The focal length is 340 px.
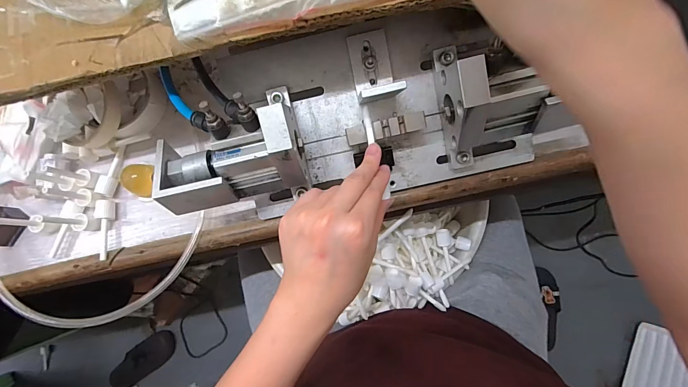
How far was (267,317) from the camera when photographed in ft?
0.854

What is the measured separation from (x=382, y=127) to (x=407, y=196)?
84mm

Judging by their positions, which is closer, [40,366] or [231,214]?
[231,214]

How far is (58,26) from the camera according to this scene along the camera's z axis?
257mm

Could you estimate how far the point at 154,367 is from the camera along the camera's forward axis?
102.6 cm

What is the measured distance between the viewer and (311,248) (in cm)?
23.7

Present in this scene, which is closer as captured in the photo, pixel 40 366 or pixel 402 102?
pixel 402 102

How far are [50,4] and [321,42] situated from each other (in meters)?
0.208

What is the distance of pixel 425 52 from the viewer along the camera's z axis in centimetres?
32.1

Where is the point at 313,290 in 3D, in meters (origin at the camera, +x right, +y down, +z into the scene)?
(-0.022, 0.070, 0.244)

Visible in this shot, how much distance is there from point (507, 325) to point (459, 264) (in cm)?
9.7

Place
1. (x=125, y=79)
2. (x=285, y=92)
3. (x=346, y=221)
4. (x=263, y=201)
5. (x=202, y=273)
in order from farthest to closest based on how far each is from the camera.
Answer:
(x=202, y=273) > (x=125, y=79) > (x=263, y=201) > (x=285, y=92) > (x=346, y=221)

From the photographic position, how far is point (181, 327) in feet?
3.489

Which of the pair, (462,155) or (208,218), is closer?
(462,155)

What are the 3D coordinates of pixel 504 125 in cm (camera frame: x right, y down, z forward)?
(13.5, -5.7, 29.0)

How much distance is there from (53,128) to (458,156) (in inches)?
16.04

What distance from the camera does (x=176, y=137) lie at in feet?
1.309

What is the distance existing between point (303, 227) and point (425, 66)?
0.643 ft

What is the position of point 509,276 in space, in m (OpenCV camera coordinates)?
(0.231, 0.116, 0.476)

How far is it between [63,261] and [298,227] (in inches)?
12.30

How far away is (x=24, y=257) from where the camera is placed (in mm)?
384

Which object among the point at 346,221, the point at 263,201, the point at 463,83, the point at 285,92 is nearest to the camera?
the point at 346,221

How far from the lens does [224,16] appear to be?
232mm
